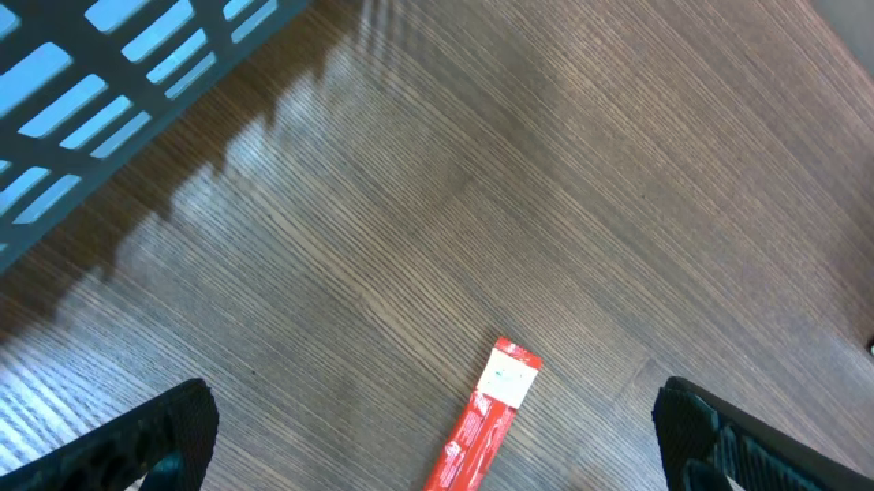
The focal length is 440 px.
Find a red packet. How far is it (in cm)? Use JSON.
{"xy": [511, 370], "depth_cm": 25.9}
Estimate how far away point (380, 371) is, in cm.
24.8
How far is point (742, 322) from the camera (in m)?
0.30
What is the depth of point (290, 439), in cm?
23.7
